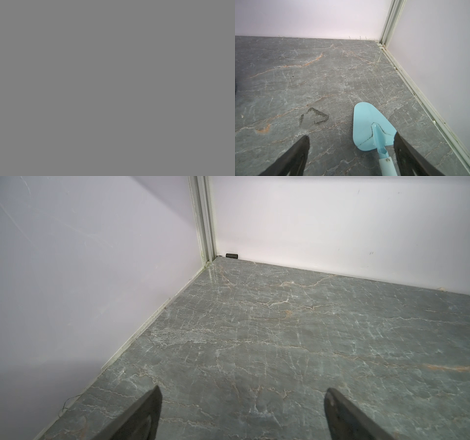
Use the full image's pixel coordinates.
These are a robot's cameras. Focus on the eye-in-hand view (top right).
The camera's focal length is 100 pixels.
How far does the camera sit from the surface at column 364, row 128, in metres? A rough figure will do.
Roughly 0.16m.

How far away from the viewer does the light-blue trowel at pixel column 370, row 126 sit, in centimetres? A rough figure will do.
Roughly 16cm.

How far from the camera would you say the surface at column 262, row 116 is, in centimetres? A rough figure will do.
Roughly 17cm.

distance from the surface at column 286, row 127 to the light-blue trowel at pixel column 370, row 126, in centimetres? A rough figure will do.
Roughly 14cm.

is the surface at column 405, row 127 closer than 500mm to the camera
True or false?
True.

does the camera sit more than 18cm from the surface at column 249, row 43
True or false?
True.

